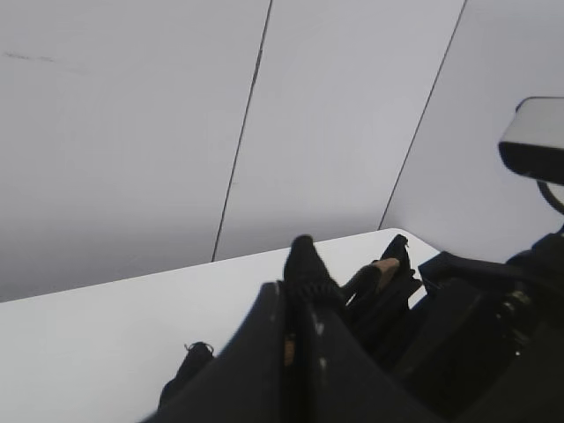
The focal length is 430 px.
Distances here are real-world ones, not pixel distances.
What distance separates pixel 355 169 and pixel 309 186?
119 mm

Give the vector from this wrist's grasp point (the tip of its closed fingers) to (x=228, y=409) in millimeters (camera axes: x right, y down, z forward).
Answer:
(-10, -2, -56)

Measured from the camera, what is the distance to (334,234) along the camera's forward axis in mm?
913

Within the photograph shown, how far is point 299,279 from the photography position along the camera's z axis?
0.371 feet

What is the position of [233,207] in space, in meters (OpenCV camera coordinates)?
(-0.083, 0.014, 0.699)

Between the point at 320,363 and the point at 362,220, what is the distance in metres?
0.89

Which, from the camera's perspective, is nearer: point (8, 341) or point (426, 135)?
point (8, 341)

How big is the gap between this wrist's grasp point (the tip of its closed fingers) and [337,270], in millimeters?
563

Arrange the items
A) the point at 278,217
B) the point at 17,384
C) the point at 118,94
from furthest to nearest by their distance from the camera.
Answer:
the point at 278,217, the point at 118,94, the point at 17,384

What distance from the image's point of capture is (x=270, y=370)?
76 mm

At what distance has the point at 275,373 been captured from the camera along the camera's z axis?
75mm

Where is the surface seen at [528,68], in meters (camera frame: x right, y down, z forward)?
(0.419, -0.225, 0.752)

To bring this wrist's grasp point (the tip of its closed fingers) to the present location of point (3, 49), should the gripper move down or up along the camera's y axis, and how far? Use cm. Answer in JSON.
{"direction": "up", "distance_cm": 17.6}

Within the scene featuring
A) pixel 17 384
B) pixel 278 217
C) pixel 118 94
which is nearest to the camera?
pixel 17 384

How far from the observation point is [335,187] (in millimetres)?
841

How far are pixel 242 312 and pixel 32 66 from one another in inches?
13.66

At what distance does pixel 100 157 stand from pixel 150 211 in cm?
10.9

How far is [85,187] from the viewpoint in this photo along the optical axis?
0.53 m

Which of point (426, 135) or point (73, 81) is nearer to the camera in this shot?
point (73, 81)

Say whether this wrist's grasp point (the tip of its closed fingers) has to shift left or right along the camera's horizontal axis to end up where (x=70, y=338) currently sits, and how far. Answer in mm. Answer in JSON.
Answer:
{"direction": "left", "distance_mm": 207}

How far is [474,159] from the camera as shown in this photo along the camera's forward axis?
0.84 m

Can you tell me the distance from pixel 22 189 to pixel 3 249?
78mm

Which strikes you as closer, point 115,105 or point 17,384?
point 17,384

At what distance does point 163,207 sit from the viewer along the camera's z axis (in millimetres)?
614

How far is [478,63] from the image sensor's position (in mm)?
814

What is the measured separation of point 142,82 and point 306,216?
41.2 centimetres

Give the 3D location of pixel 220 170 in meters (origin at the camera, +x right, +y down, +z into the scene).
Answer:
(-0.096, -0.042, 0.647)
